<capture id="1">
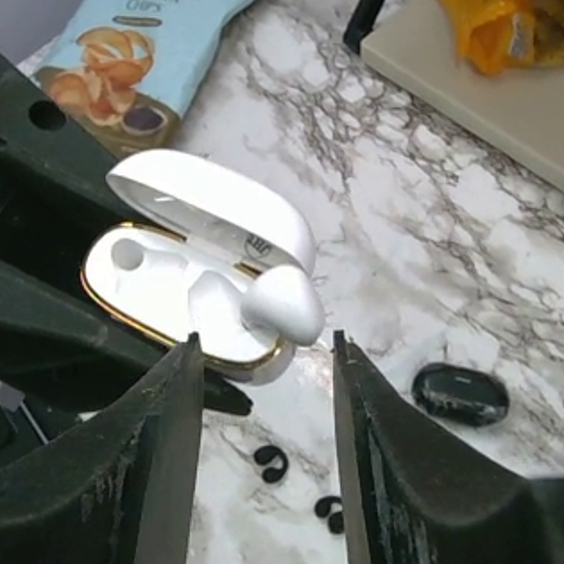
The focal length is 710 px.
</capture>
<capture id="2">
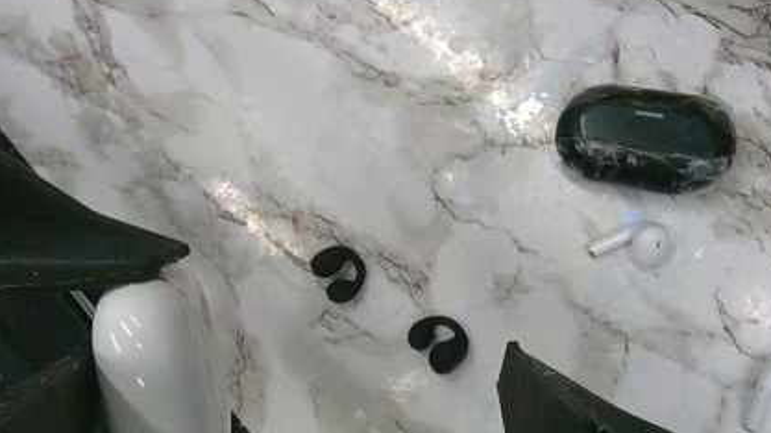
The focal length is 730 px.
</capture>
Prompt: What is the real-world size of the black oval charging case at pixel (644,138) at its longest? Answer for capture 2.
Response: 0.066 m

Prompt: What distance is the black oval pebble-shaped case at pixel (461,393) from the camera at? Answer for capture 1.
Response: 0.484 m

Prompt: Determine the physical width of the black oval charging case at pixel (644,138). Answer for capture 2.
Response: 0.039 m

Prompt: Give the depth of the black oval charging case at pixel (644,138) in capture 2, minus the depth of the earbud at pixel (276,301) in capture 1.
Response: 0.133 m

